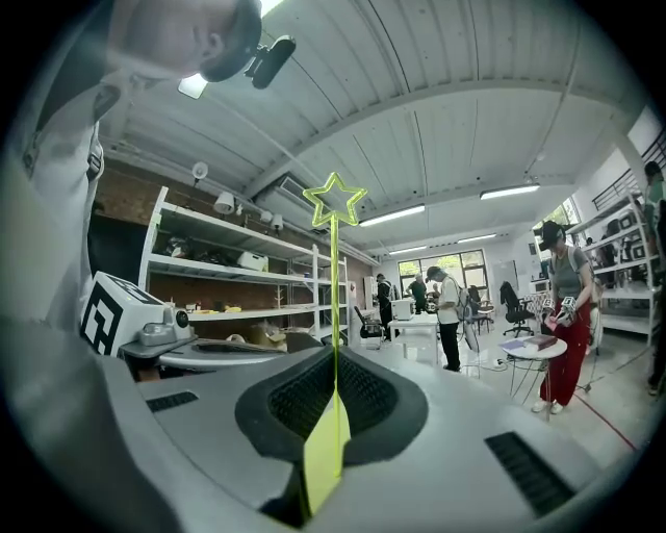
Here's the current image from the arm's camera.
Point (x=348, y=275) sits 5.01 meters from the camera.
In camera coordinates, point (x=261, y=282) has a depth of 2.33 meters.
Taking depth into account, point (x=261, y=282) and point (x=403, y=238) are 4.27 meters apart.
